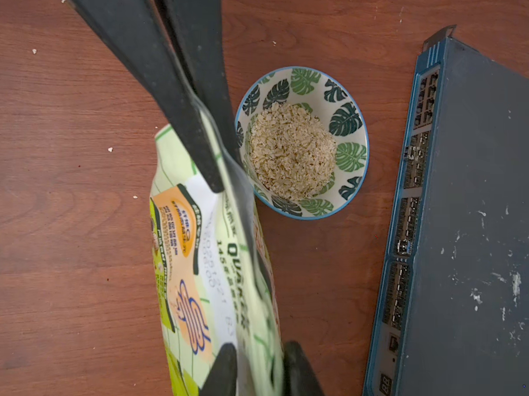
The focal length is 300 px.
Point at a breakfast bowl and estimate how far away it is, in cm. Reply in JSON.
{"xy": [347, 117], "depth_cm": 27.6}
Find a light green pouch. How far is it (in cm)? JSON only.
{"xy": [202, 281], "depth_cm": 11.9}
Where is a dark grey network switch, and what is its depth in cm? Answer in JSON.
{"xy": [506, 254], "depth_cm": 32.5}
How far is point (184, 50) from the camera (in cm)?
7.8
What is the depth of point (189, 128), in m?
0.086
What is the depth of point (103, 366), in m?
0.247
